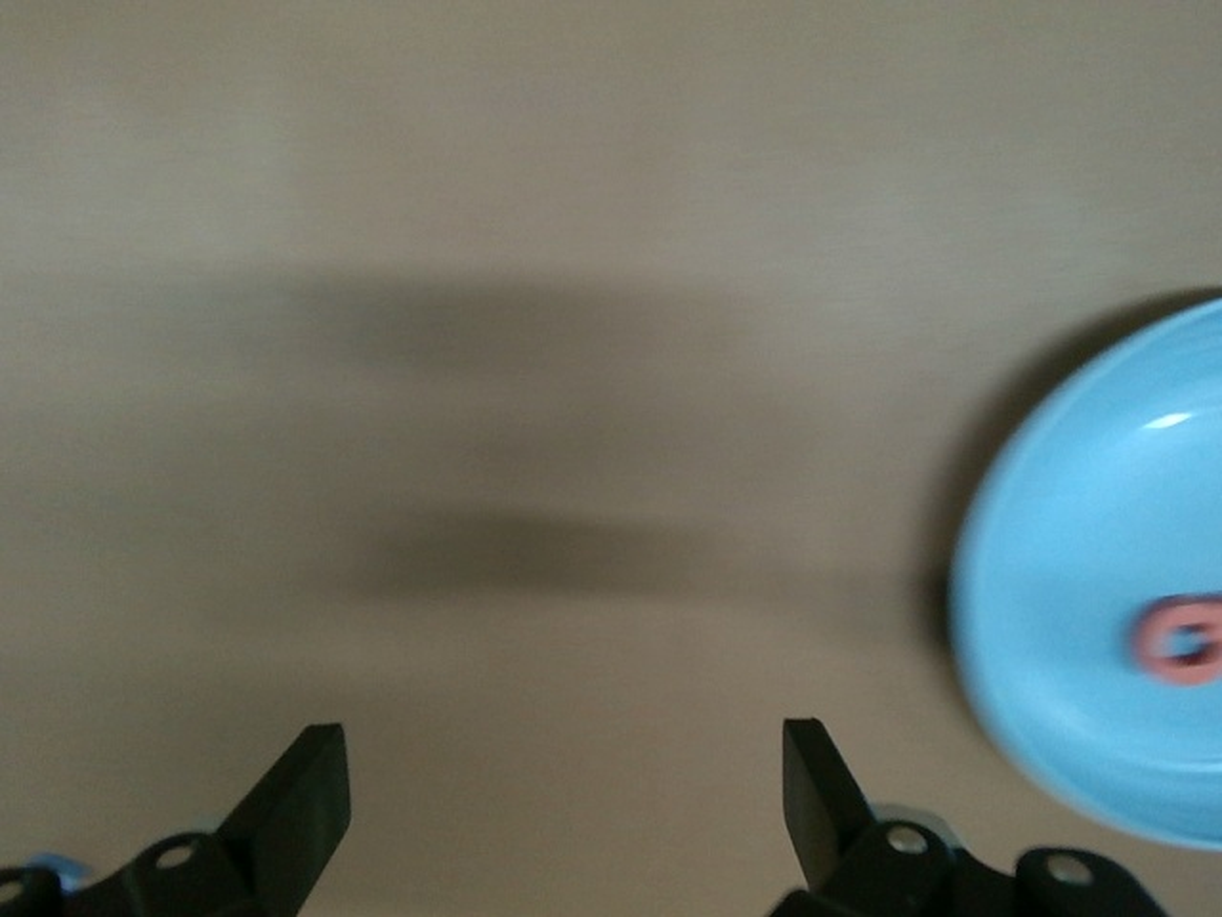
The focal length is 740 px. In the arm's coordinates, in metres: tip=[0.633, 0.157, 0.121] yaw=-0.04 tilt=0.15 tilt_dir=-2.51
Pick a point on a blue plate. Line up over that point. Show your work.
Blue plate: at (1093, 530)
Going straight down, the gripper lands at: (620, 550)
Offset right in the picture ≈ 0.170 m
Offset up in the picture ≈ 0.014 m
Picture right, in the arm's axes = (cos(yaw), sin(yaw)) = (cos(-0.04), sin(-0.04)) = (0.999, -0.040)
Picture up, in the arm's axes = (-sin(yaw), cos(yaw)) = (0.040, 0.999)
Move = offset right × picture right + offset up × picture up = 0.170 × (0.999, -0.040) + 0.014 × (0.040, 0.999) = (0.170, 0.007) m
New position = tip + move = (0.633, 0.157) + (0.170, 0.007) = (0.803, 0.164) m
Length of the move = √(0.170² + 0.007²) = 0.170 m
Lined up to begin with (within 0.02 m)? 0.170 ≥ 0.02, so no
